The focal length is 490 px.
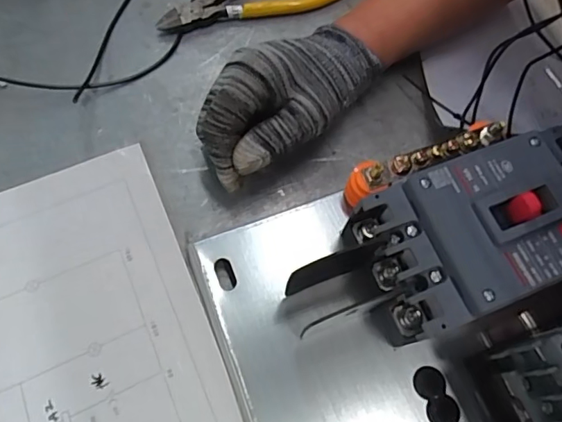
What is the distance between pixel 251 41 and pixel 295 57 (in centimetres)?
10.1

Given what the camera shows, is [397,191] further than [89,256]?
No

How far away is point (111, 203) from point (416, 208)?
0.192 m

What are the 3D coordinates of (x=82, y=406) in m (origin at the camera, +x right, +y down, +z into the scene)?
(-0.109, 0.106, 0.281)

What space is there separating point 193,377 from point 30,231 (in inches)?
5.42

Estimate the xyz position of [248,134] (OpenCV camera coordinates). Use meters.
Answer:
(-0.019, -0.046, 0.290)

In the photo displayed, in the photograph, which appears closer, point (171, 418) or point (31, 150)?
point (171, 418)

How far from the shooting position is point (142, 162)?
33.4 cm

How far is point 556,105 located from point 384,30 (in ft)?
0.458

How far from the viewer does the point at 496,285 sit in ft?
0.776

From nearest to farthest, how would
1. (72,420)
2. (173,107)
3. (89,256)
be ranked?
(72,420), (89,256), (173,107)

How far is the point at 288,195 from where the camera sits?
0.334 meters

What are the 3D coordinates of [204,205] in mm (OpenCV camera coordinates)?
(-51, -5, 327)

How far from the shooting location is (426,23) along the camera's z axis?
330mm

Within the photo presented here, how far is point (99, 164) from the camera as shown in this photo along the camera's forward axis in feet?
1.087

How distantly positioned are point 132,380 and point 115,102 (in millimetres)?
189

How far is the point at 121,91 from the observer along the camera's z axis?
35.4cm

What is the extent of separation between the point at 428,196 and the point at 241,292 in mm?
120

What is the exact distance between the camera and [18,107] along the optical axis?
0.345m

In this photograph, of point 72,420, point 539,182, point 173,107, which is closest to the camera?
point 539,182

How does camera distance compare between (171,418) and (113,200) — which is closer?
(171,418)

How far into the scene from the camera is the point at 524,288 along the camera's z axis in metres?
0.237

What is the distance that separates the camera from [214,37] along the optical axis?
37.7 cm
